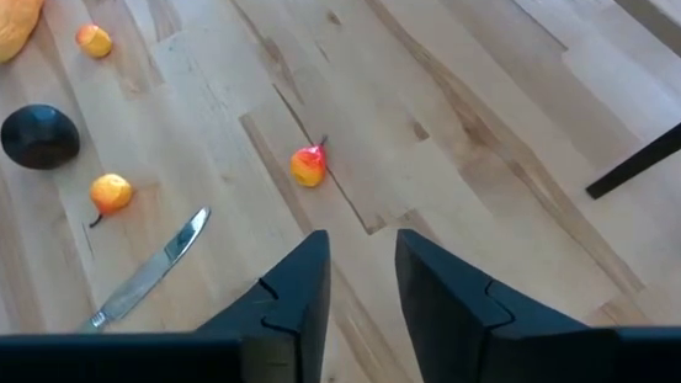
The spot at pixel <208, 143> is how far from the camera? approx. 36 cm
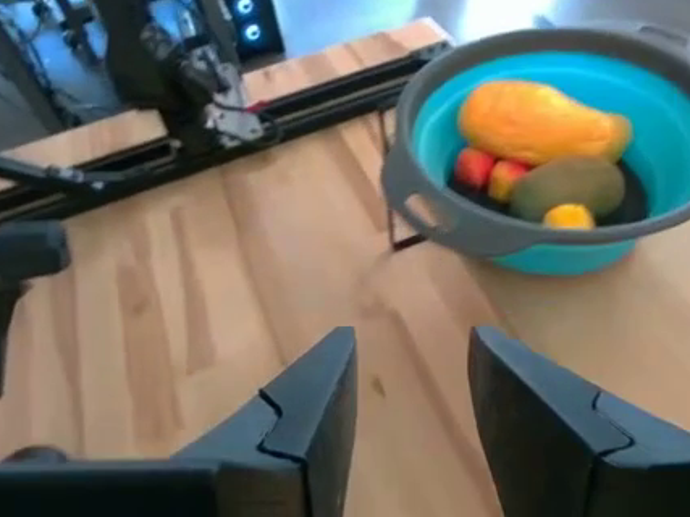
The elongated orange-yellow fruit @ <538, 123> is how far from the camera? approx. 34 cm
